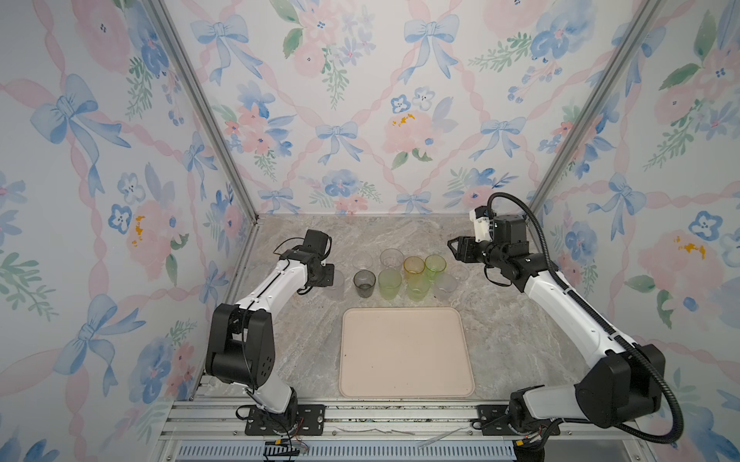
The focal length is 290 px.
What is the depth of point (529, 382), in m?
0.82
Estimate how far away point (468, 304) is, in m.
0.98
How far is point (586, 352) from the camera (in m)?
0.46
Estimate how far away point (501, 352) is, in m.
0.88
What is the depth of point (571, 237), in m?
1.02
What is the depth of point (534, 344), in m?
0.90
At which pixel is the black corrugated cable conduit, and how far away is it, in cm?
(590, 308), 48.0 cm
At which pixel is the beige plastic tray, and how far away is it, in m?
(387, 352), 0.869 m
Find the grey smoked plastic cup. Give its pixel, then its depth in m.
(364, 282), 1.042 m
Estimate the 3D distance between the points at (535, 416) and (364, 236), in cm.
79.5
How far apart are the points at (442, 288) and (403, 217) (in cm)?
38.3
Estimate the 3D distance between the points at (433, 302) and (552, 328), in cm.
38.5
